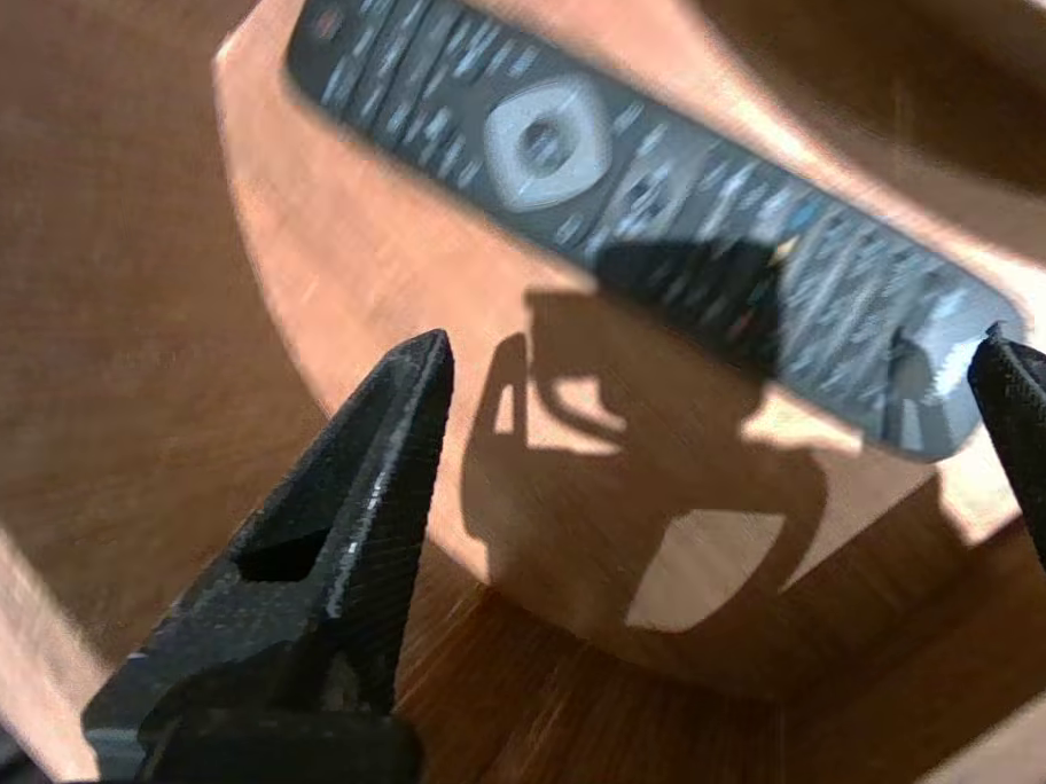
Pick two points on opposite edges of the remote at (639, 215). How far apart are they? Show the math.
True size ≈ 4.9 cm
Opposite edges: (599, 285), (694, 121)
Size in pixels = √((694 − 599)² + (285 − 121)²) = 190 px
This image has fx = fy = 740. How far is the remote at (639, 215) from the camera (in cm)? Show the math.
Distance from the camera = focal length × true size ÷ size in pixels = 740 × 4.9 ÷ 190 = 19.1 cm
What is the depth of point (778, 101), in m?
0.194
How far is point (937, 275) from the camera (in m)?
0.187
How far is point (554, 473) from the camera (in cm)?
21.6
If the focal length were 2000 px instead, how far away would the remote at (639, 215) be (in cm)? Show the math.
Distance from the camera = focal length × true size ÷ size in pixels = 2000 × 4.9 ÷ 190 = 51.6 cm
